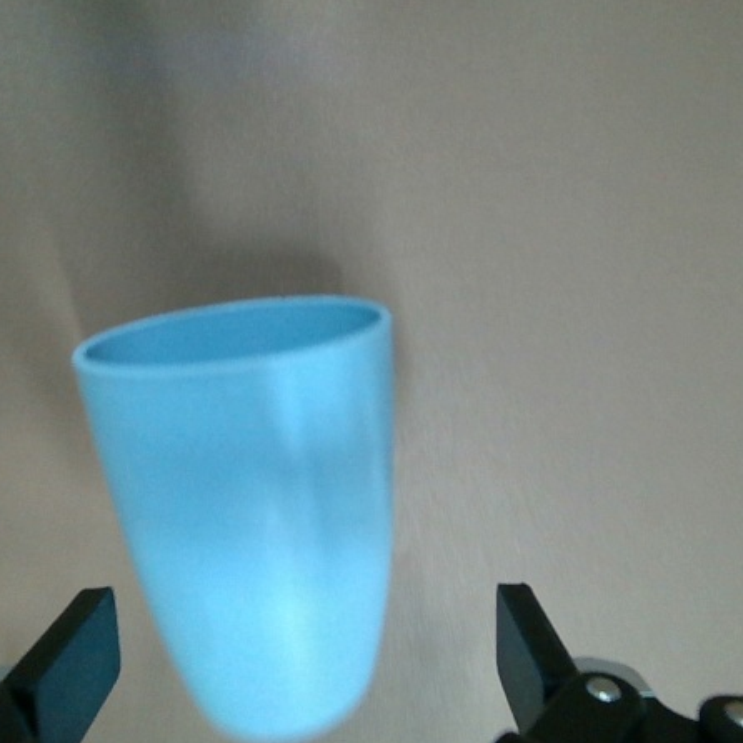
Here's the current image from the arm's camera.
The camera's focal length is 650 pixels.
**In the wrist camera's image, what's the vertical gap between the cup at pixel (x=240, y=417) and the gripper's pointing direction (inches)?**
up: 1.9in

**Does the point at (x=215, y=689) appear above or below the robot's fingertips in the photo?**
below

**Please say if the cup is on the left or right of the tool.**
left

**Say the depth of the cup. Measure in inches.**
5.8in

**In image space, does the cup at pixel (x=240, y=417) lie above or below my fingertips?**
above

